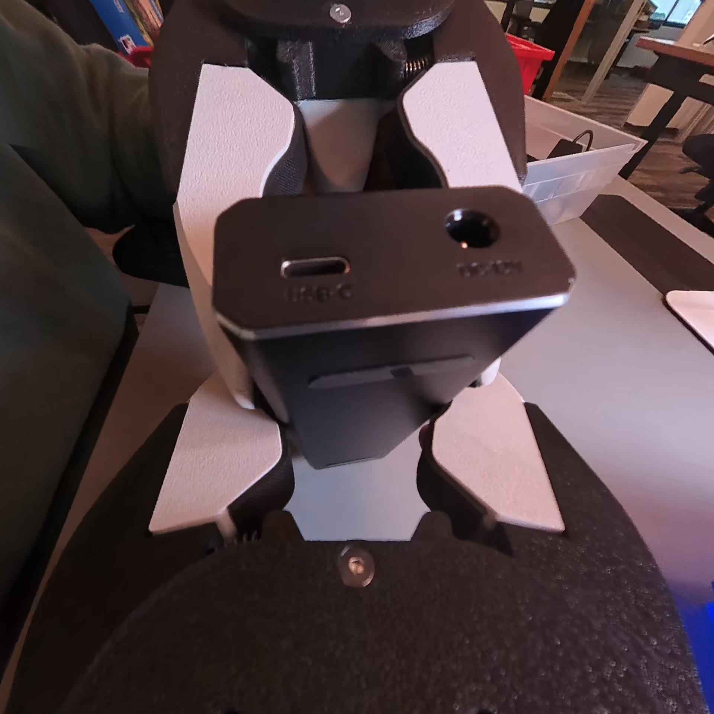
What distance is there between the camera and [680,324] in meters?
0.325

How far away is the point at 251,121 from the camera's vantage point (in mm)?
79

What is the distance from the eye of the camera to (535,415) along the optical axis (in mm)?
85

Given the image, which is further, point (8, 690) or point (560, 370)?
point (560, 370)

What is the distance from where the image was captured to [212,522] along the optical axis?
2.37 inches

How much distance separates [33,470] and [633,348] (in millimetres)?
474

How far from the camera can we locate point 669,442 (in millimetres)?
234

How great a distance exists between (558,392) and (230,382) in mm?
270

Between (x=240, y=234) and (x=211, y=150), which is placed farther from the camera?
(x=211, y=150)

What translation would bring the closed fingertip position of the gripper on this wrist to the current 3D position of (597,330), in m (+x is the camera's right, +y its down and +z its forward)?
(0.246, -0.019, 0.162)

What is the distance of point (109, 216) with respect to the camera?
29.2 cm

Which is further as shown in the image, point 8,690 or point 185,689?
point 8,690

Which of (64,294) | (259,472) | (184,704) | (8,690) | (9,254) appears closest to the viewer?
(184,704)

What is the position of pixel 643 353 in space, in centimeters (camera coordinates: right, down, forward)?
(28.1, -0.4, 29.3)

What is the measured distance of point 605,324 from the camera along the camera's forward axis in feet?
1.028

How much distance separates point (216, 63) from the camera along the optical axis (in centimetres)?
8.1

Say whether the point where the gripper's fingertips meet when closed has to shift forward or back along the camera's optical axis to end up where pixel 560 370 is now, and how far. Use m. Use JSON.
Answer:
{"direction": "forward", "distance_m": 0.125}

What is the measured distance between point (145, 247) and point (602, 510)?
1.207 ft

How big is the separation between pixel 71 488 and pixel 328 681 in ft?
0.727

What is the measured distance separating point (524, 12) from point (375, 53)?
201.08 inches

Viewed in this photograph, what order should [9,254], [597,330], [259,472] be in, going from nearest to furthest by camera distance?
1. [259,472]
2. [9,254]
3. [597,330]

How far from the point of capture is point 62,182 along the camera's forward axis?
248 millimetres

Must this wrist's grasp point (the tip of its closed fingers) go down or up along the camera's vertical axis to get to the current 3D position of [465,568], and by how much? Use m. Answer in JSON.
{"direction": "down", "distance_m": 0.043}

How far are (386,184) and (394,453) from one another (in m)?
0.164

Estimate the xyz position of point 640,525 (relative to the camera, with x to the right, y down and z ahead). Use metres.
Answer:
(0.184, 0.110, 0.195)

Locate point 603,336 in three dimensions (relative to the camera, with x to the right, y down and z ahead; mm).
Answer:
(249, -21, 302)

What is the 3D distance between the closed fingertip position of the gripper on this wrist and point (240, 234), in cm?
10.8
